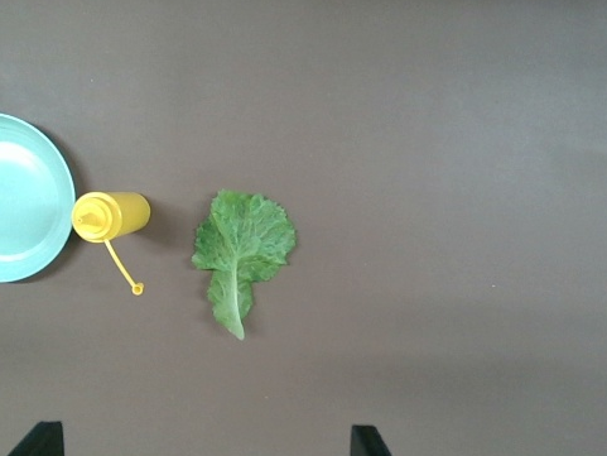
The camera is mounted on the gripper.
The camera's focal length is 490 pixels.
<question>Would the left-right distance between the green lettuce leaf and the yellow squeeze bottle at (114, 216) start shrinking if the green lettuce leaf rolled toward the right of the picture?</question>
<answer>no</answer>
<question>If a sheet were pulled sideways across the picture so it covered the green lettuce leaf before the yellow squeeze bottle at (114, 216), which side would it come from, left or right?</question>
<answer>right</answer>
